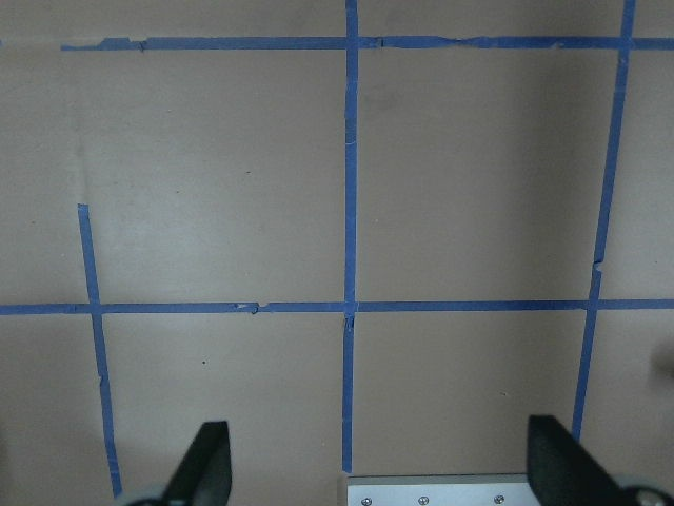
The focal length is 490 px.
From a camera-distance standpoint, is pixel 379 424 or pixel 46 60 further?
pixel 379 424

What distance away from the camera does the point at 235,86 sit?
429 mm

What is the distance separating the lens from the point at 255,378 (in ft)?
1.624

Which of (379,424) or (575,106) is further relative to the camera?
(379,424)

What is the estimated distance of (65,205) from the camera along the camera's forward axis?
45.1 centimetres

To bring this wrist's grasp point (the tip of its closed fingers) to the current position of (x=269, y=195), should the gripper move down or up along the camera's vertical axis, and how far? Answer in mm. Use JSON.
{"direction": "up", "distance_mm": 111}

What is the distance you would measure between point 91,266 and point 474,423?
0.413 metres

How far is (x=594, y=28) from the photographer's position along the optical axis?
421mm

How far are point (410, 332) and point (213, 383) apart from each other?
20.5 cm

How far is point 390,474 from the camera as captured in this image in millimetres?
524

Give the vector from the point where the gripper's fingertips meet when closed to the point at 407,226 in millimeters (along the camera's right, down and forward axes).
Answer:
(52, -83, 300)

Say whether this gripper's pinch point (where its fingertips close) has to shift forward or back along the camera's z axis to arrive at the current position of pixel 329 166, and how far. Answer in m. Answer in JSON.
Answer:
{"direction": "forward", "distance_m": 0.286}

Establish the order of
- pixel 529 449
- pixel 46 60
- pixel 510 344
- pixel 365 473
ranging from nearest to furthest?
1. pixel 529 449
2. pixel 46 60
3. pixel 510 344
4. pixel 365 473

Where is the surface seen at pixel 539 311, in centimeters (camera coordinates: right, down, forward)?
(19.7, 5.8, 48.3)

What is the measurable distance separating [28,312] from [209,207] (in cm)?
20.8

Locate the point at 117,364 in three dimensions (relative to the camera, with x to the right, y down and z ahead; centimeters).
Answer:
(-22.2, 11.1, 48.9)

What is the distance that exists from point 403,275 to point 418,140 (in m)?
0.127

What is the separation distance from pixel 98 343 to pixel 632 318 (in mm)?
530

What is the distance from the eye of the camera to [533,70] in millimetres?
429

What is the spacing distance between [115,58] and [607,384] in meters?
0.564

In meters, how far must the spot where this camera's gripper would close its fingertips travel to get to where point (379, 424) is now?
0.370

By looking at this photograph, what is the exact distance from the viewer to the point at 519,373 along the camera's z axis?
0.498 m

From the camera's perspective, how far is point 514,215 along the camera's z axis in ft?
1.508

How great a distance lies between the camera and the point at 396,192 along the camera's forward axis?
453 millimetres

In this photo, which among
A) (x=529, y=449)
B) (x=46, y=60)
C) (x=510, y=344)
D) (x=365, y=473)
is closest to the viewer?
(x=529, y=449)

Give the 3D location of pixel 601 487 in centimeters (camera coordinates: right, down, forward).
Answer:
(5.9, 5.2, 10.9)

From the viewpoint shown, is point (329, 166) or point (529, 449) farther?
point (329, 166)
